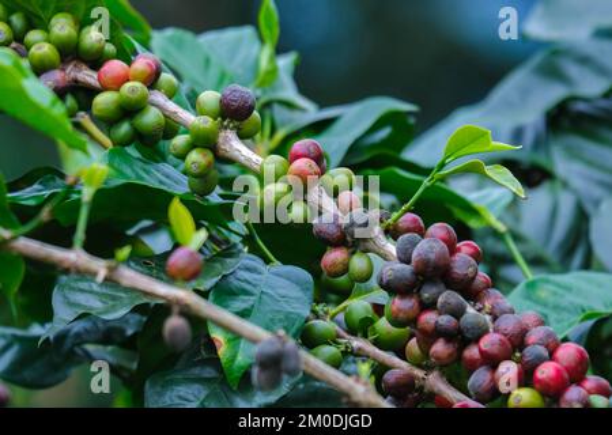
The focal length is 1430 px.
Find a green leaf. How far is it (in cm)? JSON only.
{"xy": [259, 307], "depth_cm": 57.4}
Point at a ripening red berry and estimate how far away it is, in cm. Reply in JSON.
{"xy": [551, 379], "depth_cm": 51.5}
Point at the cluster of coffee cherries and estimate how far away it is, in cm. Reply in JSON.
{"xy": [208, 133], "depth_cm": 59.1}
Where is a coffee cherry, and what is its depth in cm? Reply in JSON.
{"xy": [397, 277], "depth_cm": 53.8}
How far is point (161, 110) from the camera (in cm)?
61.0
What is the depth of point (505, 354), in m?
0.527
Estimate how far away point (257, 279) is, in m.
0.587
